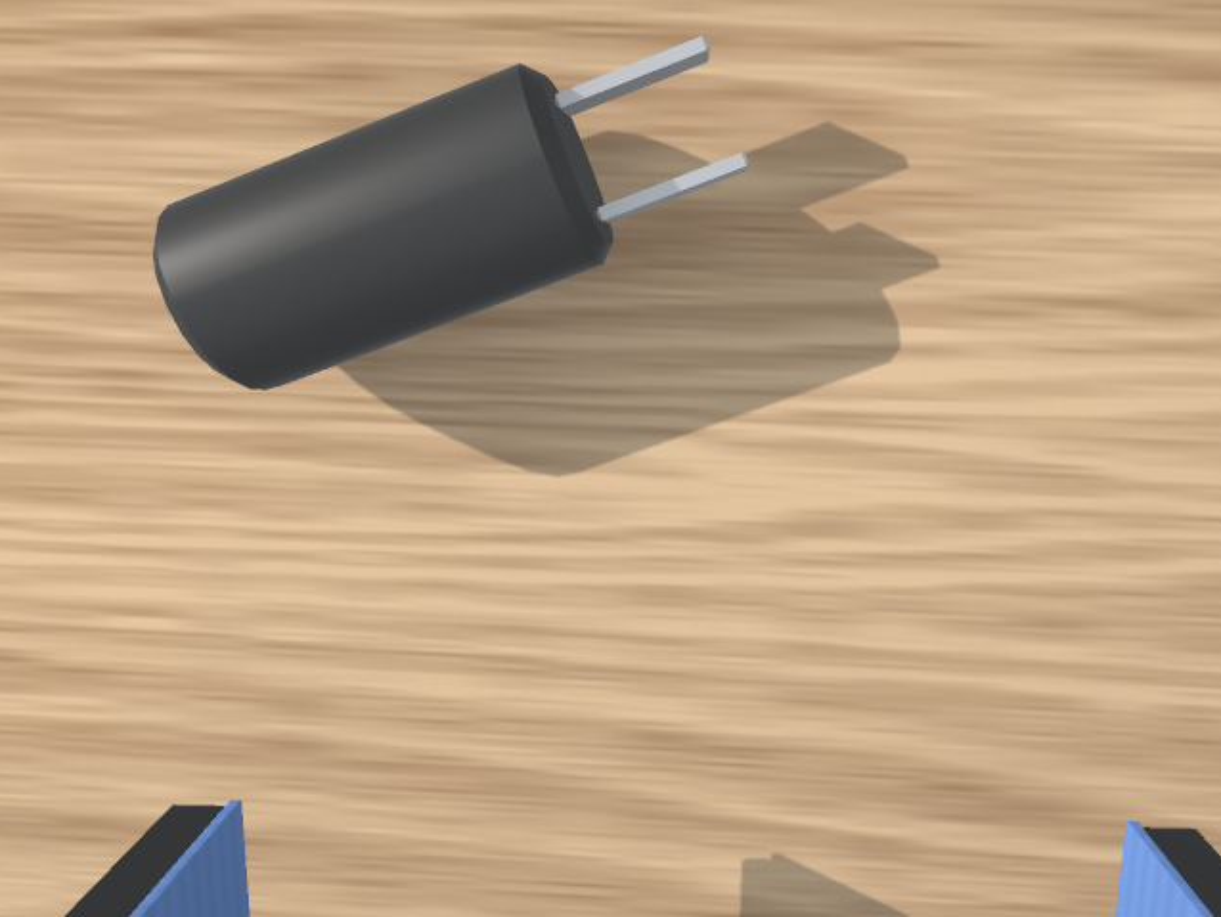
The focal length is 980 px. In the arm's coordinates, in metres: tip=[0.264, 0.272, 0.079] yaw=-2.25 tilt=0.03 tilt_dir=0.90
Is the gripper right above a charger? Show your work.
Charger: at (402, 224)
Spot straight below the gripper: (691, 736)
Offset right in the picture ≈ -0.030 m
Offset up in the picture ≈ 0.069 m
Picture right, in the arm's axes = (cos(yaw), sin(yaw)) = (cos(-2.25), sin(-2.25)) = (-0.628, -0.778)
Picture up, in the arm's axes = (-sin(yaw), cos(yaw)) = (0.778, -0.628)
Move = offset right × picture right + offset up × picture up = -0.030 × (-0.628, -0.778) + 0.069 × (0.778, -0.628) = (0.073, -0.020) m
Target = tip + move = (0.264, 0.272) + (0.073, -0.020) = (0.337, 0.252) m
Distance to move = √(0.073² + (-0.020)²) = 0.076 m
Lined up (within 0.02 m)? 0.076 ≥ 0.02, so no
